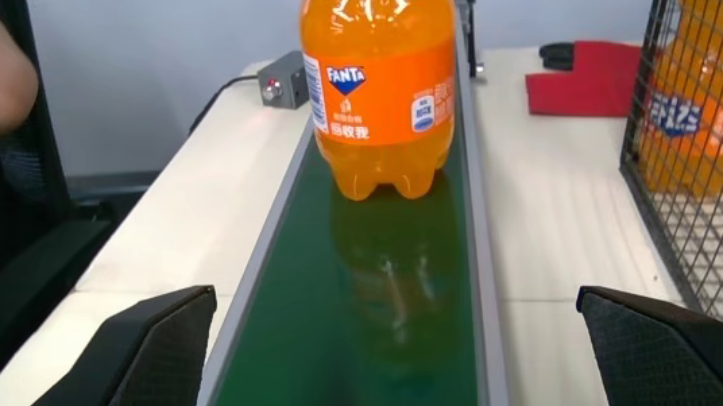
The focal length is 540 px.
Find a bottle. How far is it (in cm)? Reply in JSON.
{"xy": [377, 20], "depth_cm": 20.1}
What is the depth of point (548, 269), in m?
0.29
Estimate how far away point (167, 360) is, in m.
0.08
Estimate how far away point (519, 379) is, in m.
0.24
